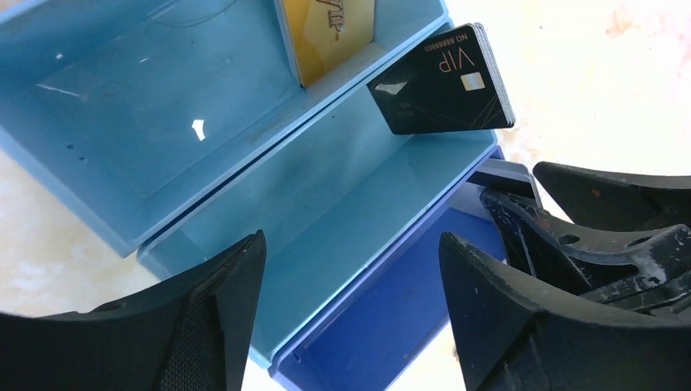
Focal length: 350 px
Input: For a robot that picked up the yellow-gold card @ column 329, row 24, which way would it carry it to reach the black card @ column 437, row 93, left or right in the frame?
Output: right
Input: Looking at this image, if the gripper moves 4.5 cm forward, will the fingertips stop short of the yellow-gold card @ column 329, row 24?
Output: Yes
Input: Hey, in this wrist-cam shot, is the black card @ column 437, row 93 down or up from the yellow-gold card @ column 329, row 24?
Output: down
